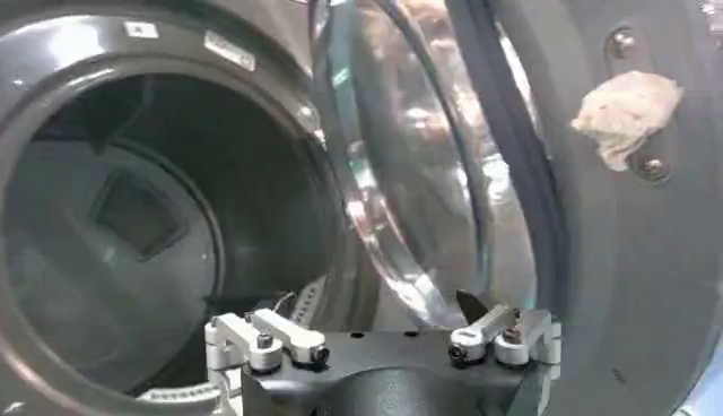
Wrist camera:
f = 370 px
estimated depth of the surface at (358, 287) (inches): 23.3
